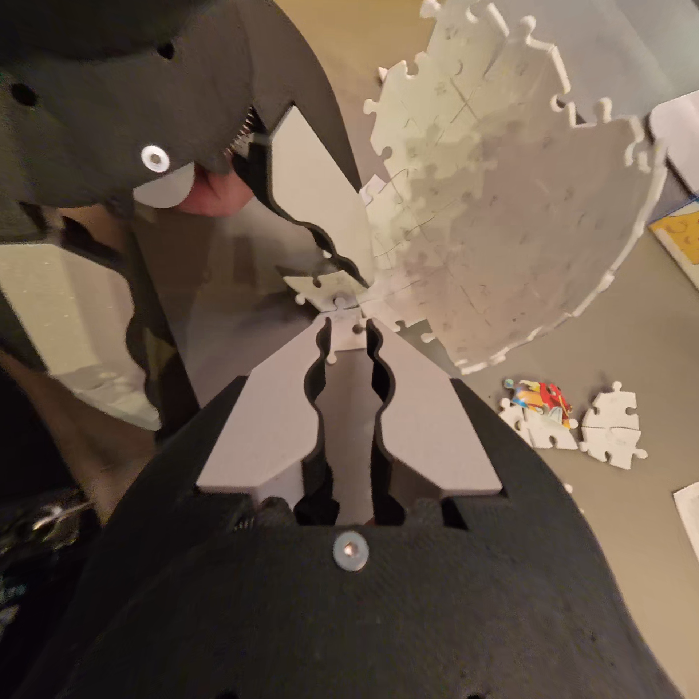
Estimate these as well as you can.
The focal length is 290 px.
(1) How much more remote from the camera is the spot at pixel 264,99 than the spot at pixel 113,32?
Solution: 3.5 centimeters.
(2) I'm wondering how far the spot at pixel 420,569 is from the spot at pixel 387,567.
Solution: 0.5 centimeters.
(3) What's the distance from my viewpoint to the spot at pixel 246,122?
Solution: 9.5 centimeters.
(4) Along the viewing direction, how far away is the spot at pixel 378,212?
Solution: 16.9 centimeters.
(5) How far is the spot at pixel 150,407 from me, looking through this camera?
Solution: 11.9 centimeters.
